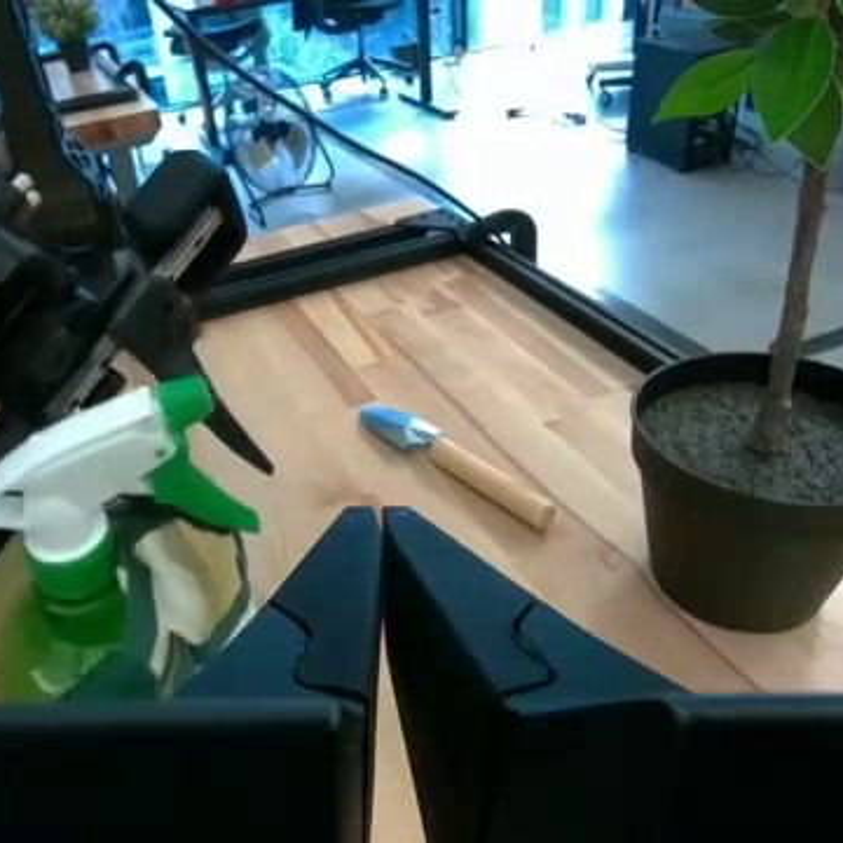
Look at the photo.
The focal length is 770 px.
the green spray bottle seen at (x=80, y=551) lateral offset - Left 3.7 in
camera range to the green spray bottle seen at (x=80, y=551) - 10.6 in
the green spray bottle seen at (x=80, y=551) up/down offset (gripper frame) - Down 3.3 in
